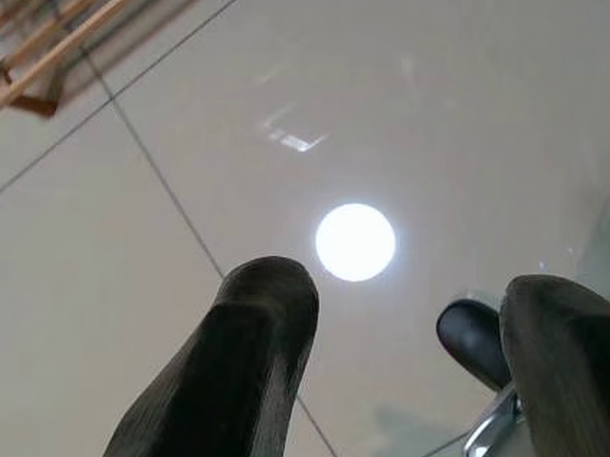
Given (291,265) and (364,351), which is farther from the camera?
(364,351)

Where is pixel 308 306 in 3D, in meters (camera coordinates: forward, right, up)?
(0.093, 0.001, -0.013)

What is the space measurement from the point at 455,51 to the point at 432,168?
0.448 ft

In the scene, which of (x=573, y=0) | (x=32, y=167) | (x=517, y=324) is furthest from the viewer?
(x=32, y=167)

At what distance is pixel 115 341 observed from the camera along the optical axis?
798mm

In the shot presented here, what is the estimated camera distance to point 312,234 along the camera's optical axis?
705mm

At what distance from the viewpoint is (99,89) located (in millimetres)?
785

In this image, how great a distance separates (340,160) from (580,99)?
279 mm

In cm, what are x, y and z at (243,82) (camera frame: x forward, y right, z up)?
(72.4, -7.3, 17.7)

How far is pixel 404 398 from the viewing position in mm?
671

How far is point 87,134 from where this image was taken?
2.612 feet

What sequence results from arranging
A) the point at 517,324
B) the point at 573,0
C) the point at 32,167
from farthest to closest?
the point at 32,167 > the point at 573,0 > the point at 517,324

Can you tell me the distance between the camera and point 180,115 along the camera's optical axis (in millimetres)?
752

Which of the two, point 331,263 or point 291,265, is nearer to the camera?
point 291,265

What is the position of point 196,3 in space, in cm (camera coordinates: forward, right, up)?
(73.3, -13.2, 27.5)

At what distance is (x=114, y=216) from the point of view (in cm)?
79.1

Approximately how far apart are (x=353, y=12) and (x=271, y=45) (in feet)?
0.347

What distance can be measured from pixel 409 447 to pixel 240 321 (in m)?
0.658

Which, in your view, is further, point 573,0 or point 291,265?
point 573,0

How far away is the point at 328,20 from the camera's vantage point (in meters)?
0.692

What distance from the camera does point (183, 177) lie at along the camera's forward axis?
2.481 feet

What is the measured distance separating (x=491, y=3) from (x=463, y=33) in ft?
0.146

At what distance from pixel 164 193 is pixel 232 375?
2.377 feet
